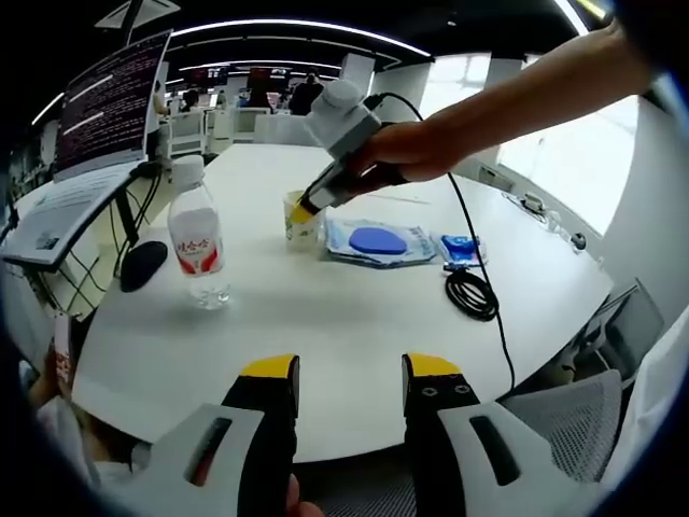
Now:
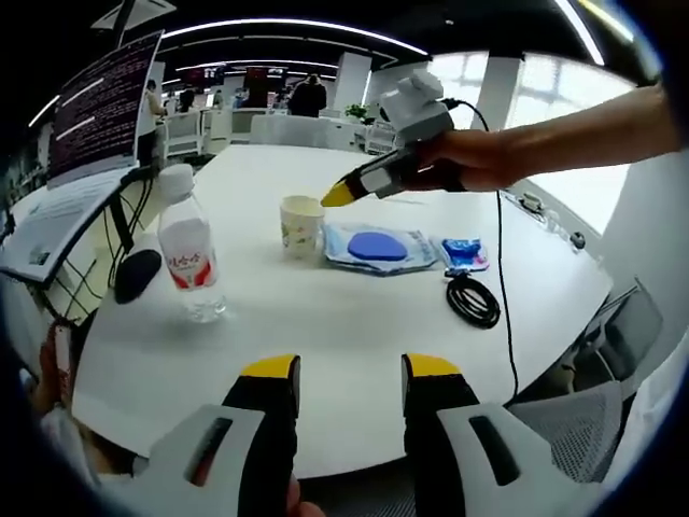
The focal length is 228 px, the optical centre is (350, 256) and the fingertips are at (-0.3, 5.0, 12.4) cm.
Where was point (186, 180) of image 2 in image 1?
[198, 170]
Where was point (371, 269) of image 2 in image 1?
[372, 262]
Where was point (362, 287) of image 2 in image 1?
[362, 278]
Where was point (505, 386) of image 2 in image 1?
[502, 380]
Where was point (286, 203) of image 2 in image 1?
[290, 197]
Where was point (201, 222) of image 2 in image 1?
[211, 211]
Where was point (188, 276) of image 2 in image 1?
[196, 261]
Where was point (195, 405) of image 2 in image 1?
[196, 403]
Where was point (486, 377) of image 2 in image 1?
[484, 369]
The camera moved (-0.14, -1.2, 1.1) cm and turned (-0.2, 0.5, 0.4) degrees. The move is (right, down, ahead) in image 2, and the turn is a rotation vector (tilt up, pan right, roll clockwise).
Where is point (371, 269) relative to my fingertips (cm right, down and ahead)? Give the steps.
Match in image 1: (372, 262)
Lens distortion: small
With the camera's turn undone = (372, 262) rotated by (0.2, -0.5, -0.4) degrees = (370, 261)
Disparity in y = 261 − 269 = -8 px, too small to triangulate
Estimated depth ≈ 35.3 cm
Right of the camera = (x − centre x) × depth / focal length = (371 − 350) × 35.3 / 228 = 3.3 cm
Down from the camera = (y − centre y) × depth / focal length = (269 − 256) × 35.3 / 228 = 2.0 cm
Offset = (right, down, depth) − fingertips = (3.3, 2.0, 35.3) − (-0.3, 5.0, 12.4) = (3.6, -3.0, 22.9) cm
Between the fingers? no
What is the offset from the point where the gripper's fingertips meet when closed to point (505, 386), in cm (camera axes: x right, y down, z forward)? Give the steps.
Match in image 1: (502, 380)
Lens distortion: too large to triangulate
Estimated depth ≈ 21.9 cm
Right of the camera ≈ 21.1 cm
Down from the camera ≈ 17.7 cm
Offset = (right, down, depth) − fingertips = (21.1, 17.7, 21.9) − (-0.3, 5.0, 12.4) = (21.4, 12.7, 9.5) cm
Between the fingers? no
